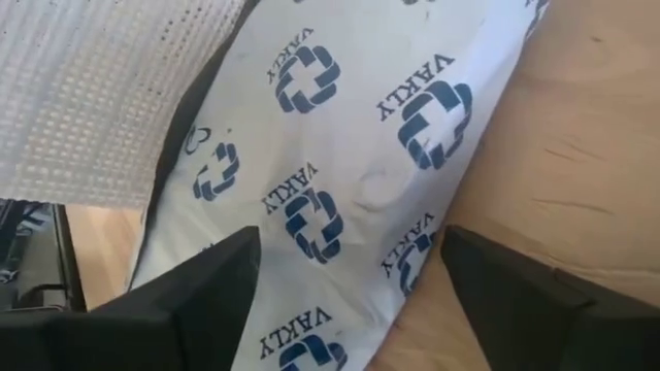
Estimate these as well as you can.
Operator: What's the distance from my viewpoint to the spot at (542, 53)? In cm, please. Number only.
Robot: 10.8
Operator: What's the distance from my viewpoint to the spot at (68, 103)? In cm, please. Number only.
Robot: 15.4
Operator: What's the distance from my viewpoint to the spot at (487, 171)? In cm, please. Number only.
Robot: 11.0
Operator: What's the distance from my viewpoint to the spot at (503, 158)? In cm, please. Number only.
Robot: 10.8
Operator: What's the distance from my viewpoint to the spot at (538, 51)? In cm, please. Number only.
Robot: 10.9
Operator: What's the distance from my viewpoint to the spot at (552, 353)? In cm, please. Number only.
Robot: 6.3
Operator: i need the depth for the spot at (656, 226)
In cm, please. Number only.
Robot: 8.1
